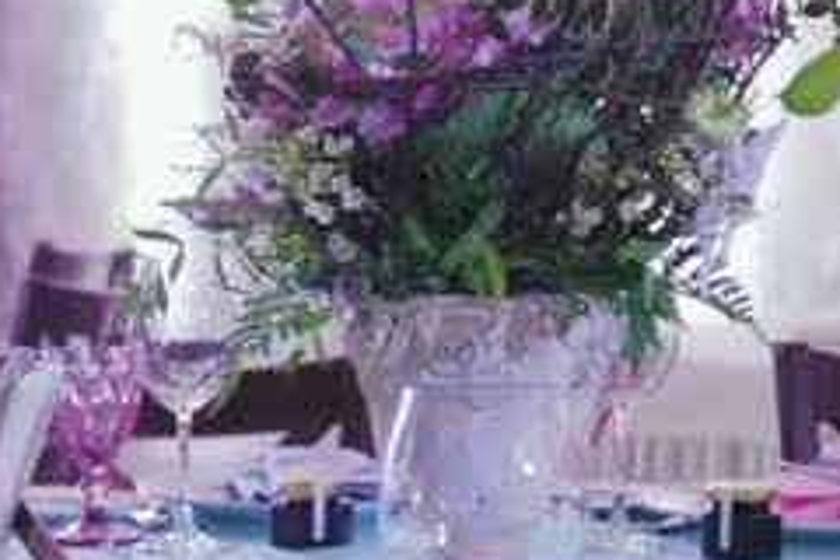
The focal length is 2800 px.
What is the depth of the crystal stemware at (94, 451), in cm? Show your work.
Edge pixels: (99, 344), (94, 546)
Real size ~ 16.5 cm
Size in the image = sqrt((99 - 94)**2 + (546 - 344)**2) = 202 px
Depth = focal length * real size / size in the image = 2800 * 16.5 / 202 = 228.7 cm
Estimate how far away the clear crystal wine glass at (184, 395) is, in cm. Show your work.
Edge pixels: (182, 240), (184, 556)
Real size ~ 25.8 cm
Size in the image = sqrt((184 - 182)**2 + (556 - 240)**2) = 316 px
Depth = focal length * real size / size in the image = 2800 * 25.8 / 316 = 228.6 cm
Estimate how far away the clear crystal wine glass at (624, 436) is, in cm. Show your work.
Edge pixels: (656, 321), (616, 551)
Real size ~ 14.3 cm
Size in the image = sqrt((656 - 616)**2 + (551 - 321)**2) = 233 px
Depth = focal length * real size / size in the image = 2800 * 14.3 / 233 = 171.8 cm
